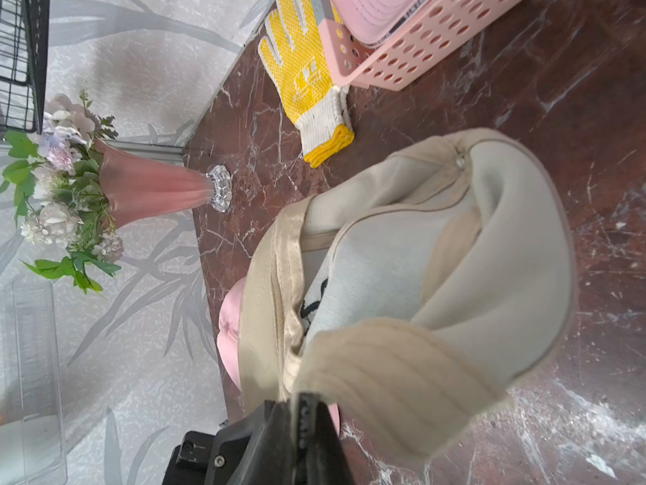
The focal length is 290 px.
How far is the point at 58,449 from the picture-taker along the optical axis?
0.49 meters

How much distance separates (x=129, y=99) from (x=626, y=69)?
737 millimetres

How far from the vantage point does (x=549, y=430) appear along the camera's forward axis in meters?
0.25

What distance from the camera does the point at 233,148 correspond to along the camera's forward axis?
0.57 m

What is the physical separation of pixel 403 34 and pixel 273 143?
29.1cm

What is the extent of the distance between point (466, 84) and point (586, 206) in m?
0.13

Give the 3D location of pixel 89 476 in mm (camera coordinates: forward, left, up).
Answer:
(581, 508, -473)

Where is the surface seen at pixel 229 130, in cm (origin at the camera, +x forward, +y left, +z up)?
(57.3, 18.9, 20.9)

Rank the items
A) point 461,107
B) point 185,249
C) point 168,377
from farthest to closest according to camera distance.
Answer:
point 185,249 > point 168,377 > point 461,107

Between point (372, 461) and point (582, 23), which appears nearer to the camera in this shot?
point (582, 23)

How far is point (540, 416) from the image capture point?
25.1cm

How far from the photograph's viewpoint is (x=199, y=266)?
81.6 cm

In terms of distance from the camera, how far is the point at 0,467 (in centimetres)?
42.1

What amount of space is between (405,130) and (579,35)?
13.2 cm

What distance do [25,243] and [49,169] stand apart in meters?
0.35

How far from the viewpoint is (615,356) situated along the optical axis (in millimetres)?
218

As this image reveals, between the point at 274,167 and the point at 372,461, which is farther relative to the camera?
the point at 274,167

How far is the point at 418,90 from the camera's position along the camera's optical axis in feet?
0.97

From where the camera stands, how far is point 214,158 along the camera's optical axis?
634mm

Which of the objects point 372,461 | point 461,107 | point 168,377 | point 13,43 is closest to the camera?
point 461,107

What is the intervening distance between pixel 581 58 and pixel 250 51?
17.70 inches

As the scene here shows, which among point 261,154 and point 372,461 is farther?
point 261,154

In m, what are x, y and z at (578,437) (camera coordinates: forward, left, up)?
(0.235, -0.192, -0.137)
